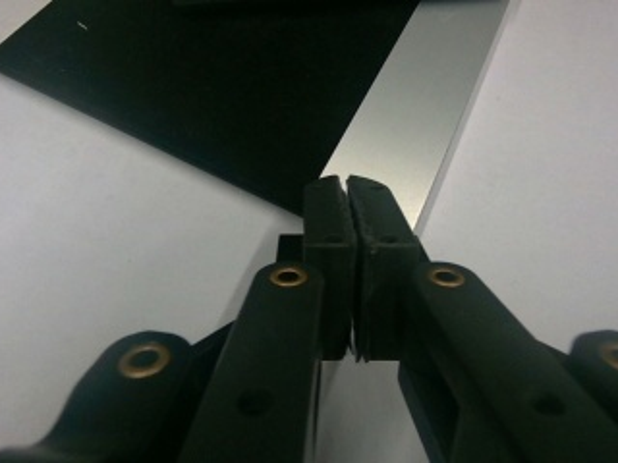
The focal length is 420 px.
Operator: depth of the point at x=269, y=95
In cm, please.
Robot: 12.0cm
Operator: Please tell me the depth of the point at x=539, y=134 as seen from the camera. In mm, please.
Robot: 133mm
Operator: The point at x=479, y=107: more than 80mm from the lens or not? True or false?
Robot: True
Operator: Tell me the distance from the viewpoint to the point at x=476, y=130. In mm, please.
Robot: 131mm
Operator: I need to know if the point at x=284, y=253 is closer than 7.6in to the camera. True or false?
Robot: True
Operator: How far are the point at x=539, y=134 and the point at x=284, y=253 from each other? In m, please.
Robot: 0.096m
